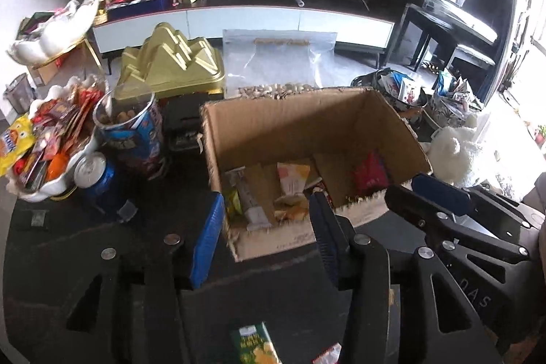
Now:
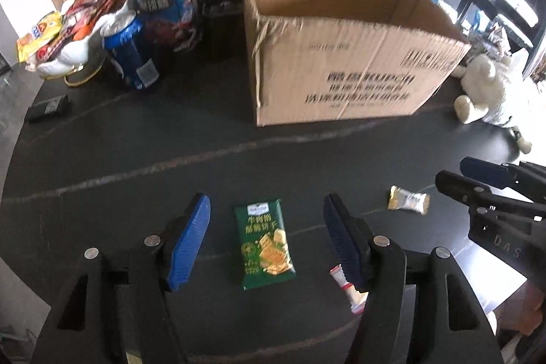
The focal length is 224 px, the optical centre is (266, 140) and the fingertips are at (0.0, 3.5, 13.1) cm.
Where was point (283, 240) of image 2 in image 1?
[271, 348]
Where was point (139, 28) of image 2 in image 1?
[112, 174]
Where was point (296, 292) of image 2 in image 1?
out of view
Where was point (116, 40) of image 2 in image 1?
[93, 191]
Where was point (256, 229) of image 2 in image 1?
[249, 344]
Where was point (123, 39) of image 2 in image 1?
[99, 191]
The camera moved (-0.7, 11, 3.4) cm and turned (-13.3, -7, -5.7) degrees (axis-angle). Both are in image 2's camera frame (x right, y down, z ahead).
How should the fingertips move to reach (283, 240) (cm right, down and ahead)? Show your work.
Same point in image 1: (271, 348)
Lens distortion: too large to triangulate
Depth ≈ 20.2 cm
Right of the camera ≈ 1.6 cm
Down from the camera ≈ 9.7 cm
From the fingertips = (right, down, depth) - fingertips = (1.6, 9.7, 20.2) - (0.0, 3.5, 13.1) = (1.6, 6.2, 7.1) cm
Between the fingers? no
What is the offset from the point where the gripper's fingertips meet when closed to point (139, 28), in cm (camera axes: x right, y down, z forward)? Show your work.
Same point in image 1: (112, 174)
Lens distortion: too large to triangulate
Depth ≈ 22.4 cm
Right of the camera ≈ -16.0 cm
Down from the camera ≈ -14.1 cm
From the fingertips = (right, down, depth) - fingertips = (-16.0, -14.1, 22.4) - (0.0, 3.5, 13.1) = (-16.0, -17.6, 9.3) cm
Between the fingers? no
